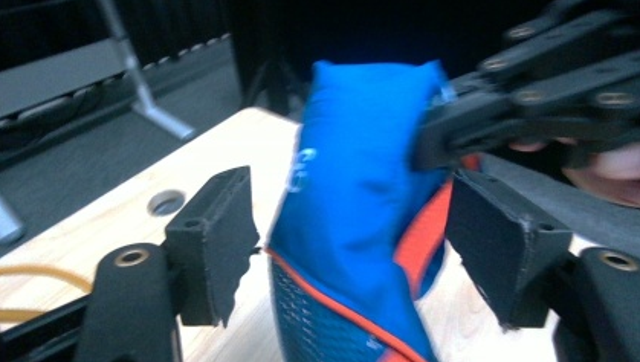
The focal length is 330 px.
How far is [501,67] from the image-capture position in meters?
0.121

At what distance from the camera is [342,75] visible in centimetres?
9.0

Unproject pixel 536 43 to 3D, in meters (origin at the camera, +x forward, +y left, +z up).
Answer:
(0.122, -0.080, 0.051)

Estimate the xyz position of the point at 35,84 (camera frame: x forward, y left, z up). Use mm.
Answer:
(1334, 1150, 390)

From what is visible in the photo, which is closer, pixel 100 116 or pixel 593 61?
pixel 593 61

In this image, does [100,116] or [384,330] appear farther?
[100,116]

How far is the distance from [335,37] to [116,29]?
37.43 inches

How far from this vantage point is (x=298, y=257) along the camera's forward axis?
6.9cm

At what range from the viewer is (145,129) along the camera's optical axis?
1645 mm

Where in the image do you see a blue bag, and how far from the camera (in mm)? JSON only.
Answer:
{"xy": [356, 219], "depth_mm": 69}

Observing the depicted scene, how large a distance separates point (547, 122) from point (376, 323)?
2.93 inches

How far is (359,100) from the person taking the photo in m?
0.085

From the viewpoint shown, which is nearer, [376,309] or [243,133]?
[376,309]

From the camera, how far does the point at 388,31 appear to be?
1198mm

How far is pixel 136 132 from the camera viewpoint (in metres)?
1.631

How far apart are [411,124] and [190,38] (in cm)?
250.4

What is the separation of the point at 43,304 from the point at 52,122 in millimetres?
1738

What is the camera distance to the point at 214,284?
0.295ft
